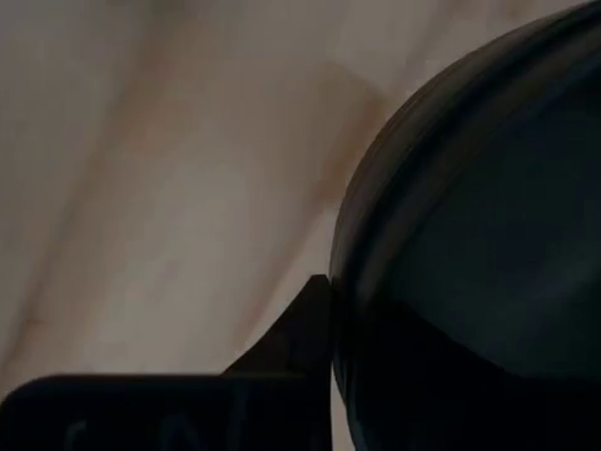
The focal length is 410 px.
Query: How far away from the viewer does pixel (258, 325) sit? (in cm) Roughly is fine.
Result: 28 centimetres.
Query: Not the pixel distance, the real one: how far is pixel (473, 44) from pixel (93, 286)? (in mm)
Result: 277 millimetres.
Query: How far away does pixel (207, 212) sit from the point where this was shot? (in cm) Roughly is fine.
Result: 25 centimetres.
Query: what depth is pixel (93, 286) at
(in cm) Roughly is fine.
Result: 25 centimetres.
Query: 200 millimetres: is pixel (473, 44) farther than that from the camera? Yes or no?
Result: Yes.
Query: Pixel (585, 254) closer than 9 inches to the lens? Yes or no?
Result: Yes.
